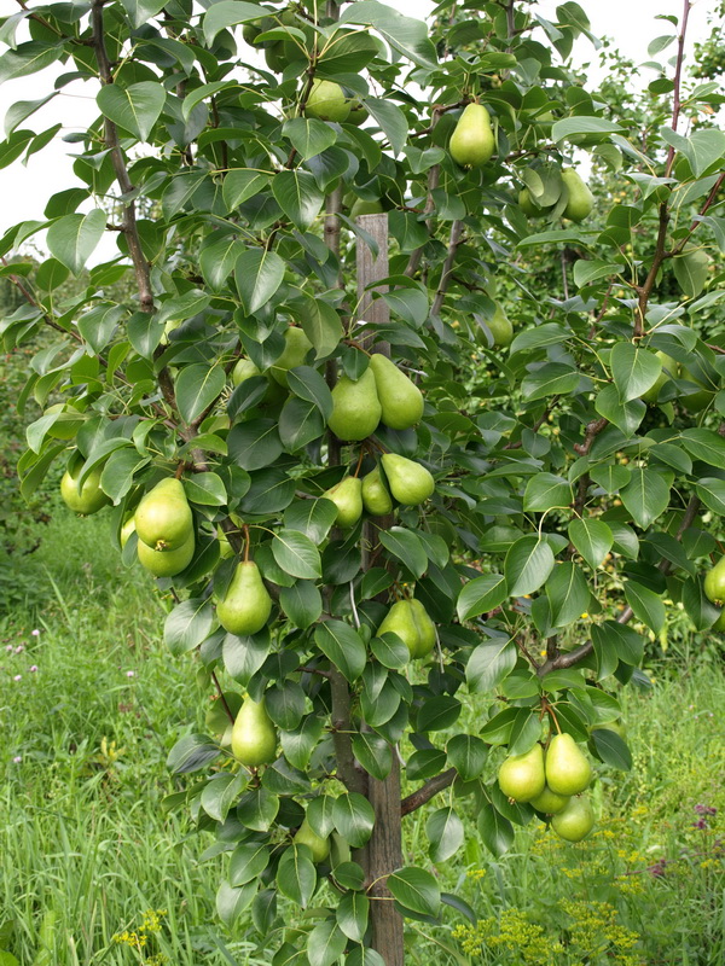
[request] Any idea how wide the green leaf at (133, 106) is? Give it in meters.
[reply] approx. 0.052 meters
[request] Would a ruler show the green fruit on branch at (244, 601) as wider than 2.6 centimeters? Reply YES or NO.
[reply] YES
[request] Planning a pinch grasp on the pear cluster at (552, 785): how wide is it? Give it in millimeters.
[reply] approx. 122 millimeters
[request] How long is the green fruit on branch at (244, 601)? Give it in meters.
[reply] approx. 0.086 meters
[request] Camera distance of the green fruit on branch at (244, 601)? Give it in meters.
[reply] approx. 1.493 meters
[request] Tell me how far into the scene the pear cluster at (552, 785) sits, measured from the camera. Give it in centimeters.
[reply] approx. 154.9 centimeters
